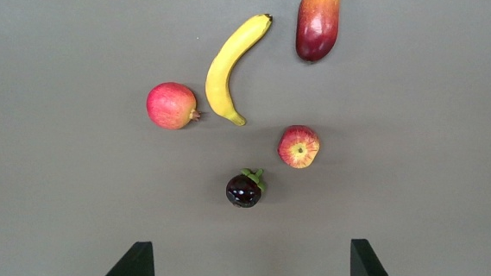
Q: If the picture were mirrored top-to-bottom, would the apple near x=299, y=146 then sit nearer the top edge than the curved yellow banana?
A: Yes.
Q: Using screen coordinates where y increases downward, is the dy needed to move a cursor from the curved yellow banana to the apple positive or negative?
A: Positive.
